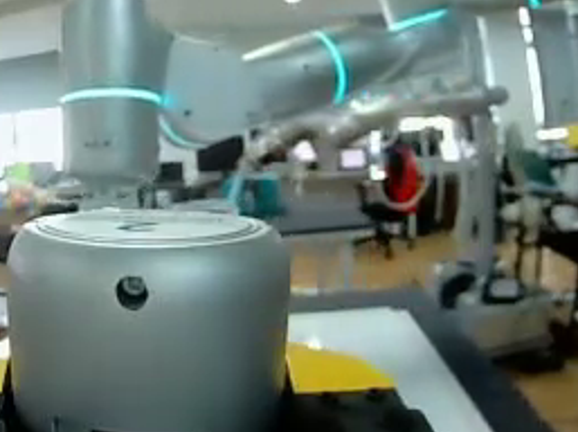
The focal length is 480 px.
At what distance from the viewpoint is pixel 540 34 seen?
15.688 ft

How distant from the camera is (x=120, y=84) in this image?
1.289ft

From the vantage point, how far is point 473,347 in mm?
575

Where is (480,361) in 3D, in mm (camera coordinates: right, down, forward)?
(241, 179, 534)

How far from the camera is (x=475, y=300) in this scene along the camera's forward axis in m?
2.06

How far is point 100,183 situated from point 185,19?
15.631ft

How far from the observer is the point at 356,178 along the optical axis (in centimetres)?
497.7

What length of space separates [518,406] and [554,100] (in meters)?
5.39

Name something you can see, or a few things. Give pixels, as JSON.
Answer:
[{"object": "probe", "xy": [147, 419]}]

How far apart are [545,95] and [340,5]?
2.62m

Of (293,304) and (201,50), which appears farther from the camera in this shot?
(293,304)

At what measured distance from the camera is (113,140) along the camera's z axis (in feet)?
1.29

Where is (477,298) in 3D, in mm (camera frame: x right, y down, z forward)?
(889, 394, 2075)

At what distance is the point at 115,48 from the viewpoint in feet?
1.28

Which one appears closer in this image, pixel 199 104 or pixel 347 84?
pixel 199 104

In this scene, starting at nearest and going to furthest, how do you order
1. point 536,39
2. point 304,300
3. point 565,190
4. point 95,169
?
1. point 95,169
2. point 304,300
3. point 565,190
4. point 536,39

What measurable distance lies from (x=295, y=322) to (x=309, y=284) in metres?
2.57

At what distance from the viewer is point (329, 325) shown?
2.299 feet
